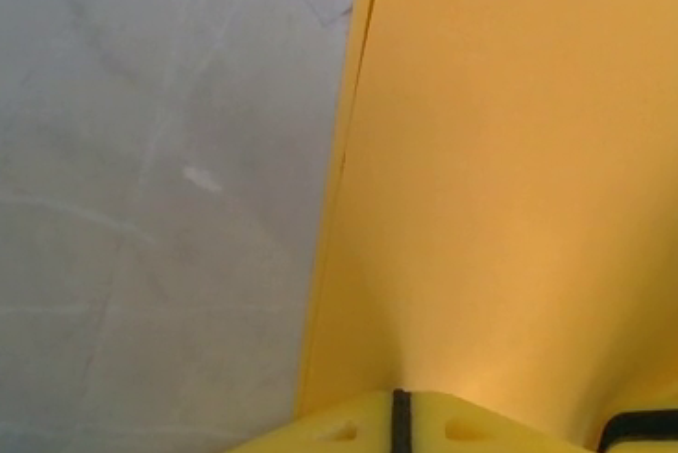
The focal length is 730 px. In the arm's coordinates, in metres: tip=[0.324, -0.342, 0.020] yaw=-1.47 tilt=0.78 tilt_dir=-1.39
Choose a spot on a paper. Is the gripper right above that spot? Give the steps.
Paper: pixel (590, 80)
Spot straight below the gripper: (388, 422)
Error right in the image ≈ 0.032 m
Error up in the image ≈ 0.040 m
Image right, in the arm's axes = (cos(yaw), sin(yaw)) = (cos(-1.47), sin(-1.47)) = (0.101, -0.995)
Image up, in the arm's axes = (-sin(yaw), cos(yaw)) = (0.995, 0.101)
Move = error right × image right + error up × image up = 0.032 × (0.101, -0.995) + 0.040 × (0.995, 0.101) = (0.043, -0.028) m
New position = tip + move = (0.324, -0.342) + (0.043, -0.028) = (0.367, -0.370) m
Distance to move = √(0.043² + (-0.028)²) = 0.051 m
Lined up (within 0.02 m)? 0.051 ≥ 0.02, so no
